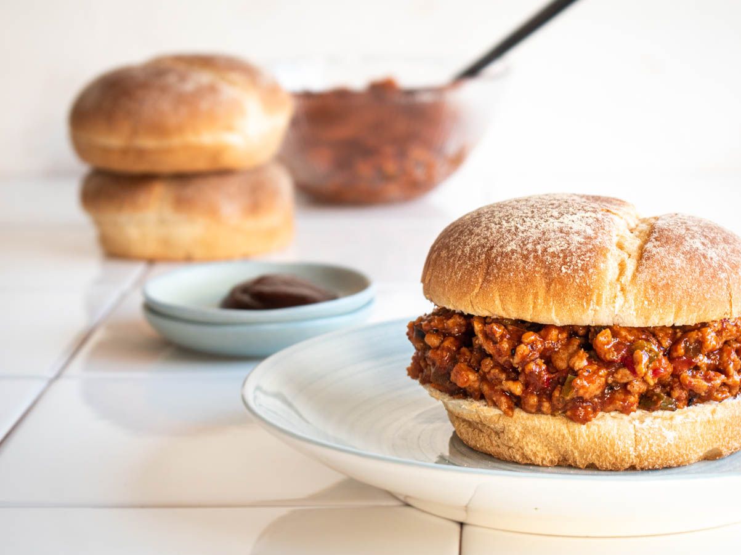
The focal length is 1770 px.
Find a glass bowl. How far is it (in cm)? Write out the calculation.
Pixel: (382, 127)
Opposite edges: (284, 141), (493, 108)
Size in pixels = √((493 − 284)² + (141 − 108)²) = 212 px
Real size ≈ 12.7 cm
Distance = focal length × real size / size in pixels = 1770 × 12.7 / 212 = 106.0 cm
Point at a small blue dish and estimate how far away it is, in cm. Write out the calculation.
Pixel: (249, 333)
Opposite edges: (162, 335), (367, 316)
Size in pixels = √((367 − 162)² + (335 − 316)²) = 206 px
Real size ≈ 8.6 cm
Distance = focal length × real size / size in pixels = 1770 × 8.6 / 206 = 73.9 cm
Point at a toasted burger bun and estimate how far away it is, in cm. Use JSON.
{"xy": [591, 266], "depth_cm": 56.5}
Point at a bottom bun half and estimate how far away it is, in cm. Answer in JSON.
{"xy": [611, 432], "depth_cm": 57.2}
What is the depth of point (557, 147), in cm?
120.7
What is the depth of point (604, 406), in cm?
57.0
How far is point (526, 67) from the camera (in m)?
1.183
